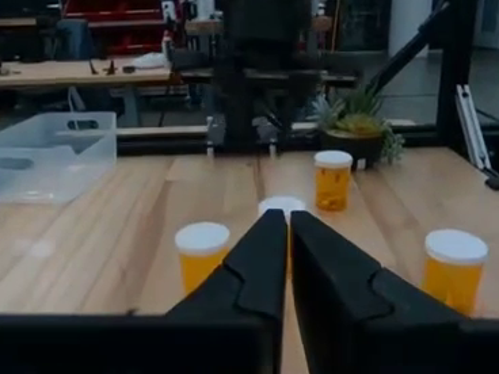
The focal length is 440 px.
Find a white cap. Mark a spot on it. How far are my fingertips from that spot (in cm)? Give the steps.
Where the fingertips would meet: pixel (295, 234), depth ≈ 11.0 cm
White cap: pixel (454, 247), depth ≈ 34.0 cm
Forward = object depth - fingertip depth = 34.0 - 11.0 = 23.0 cm
Right of the fingertips ≈ 14.6 cm
Down from the fingertips ≈ 5.1 cm
Straight-line distance = √(forward² + right² + down²) = √(23.0² + 14.6² + 5.1²) = 27.7 cm
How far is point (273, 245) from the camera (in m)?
0.08
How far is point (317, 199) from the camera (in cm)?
55.1
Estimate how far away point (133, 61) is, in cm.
226.3
